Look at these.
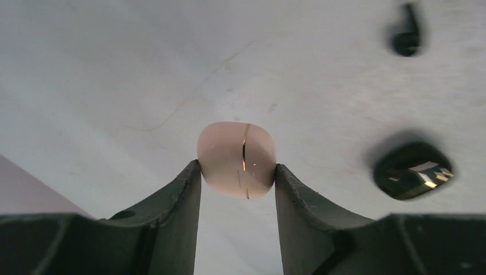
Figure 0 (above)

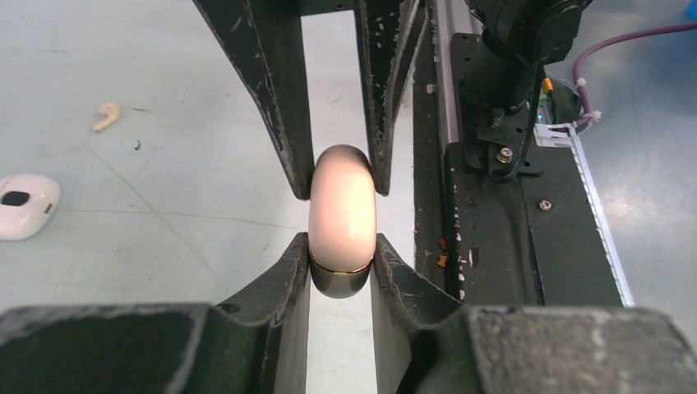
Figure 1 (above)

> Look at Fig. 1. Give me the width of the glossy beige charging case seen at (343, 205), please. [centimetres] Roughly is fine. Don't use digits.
Two centimetres.
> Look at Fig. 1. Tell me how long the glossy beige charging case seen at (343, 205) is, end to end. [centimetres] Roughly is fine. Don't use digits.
Five centimetres.
